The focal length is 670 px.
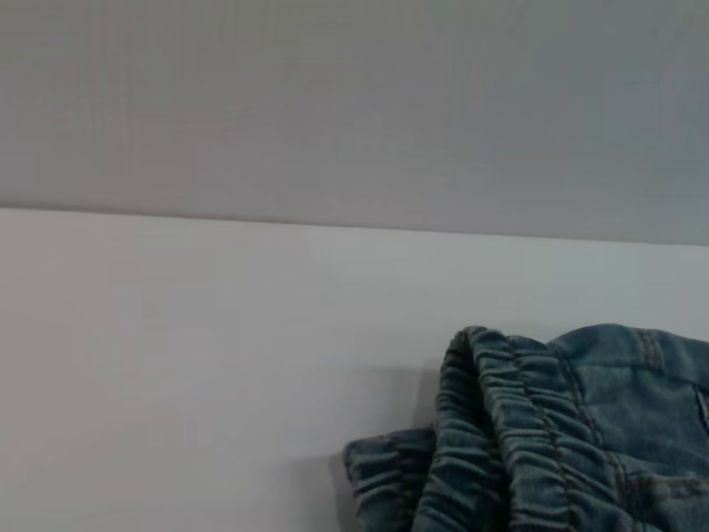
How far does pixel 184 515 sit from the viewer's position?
22.9 cm

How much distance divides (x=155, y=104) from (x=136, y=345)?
0.111m

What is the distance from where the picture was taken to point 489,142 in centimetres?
35.0

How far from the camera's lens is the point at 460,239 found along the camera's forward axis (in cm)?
37.3

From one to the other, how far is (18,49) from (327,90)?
131mm

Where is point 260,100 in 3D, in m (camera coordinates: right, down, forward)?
(-0.040, -0.079, 0.315)

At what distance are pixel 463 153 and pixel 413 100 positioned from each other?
0.143 ft

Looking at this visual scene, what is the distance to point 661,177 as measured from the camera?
15.06 inches

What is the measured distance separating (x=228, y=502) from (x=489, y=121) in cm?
22.0

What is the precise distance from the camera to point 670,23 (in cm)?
31.9

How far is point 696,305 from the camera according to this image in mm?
368

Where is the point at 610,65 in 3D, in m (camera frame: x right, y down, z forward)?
(0.128, -0.099, 0.332)

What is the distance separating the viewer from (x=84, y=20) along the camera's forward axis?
277 mm

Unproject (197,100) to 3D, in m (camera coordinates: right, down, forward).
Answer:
(-0.068, -0.078, 0.311)

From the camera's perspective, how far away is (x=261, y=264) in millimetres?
328

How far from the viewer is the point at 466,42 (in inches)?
12.27

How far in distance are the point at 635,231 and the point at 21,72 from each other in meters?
0.336

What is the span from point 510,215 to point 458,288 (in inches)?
2.75
